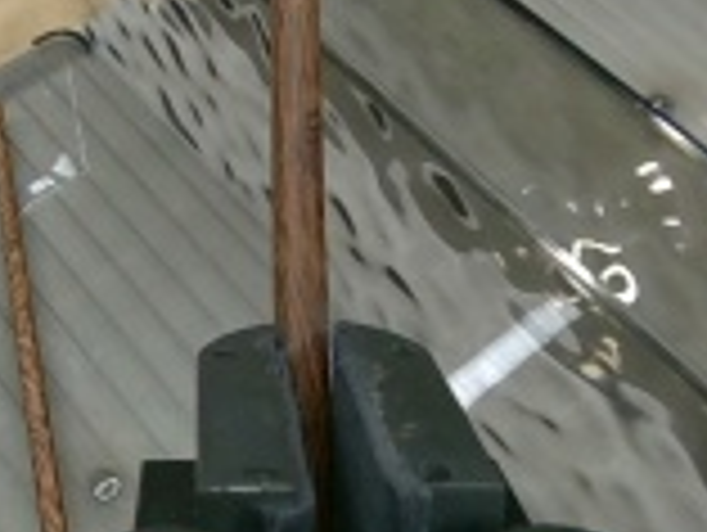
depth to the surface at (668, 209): 20.0cm
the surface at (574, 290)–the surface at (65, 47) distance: 18.1cm
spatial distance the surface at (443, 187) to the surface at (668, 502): 7.0cm
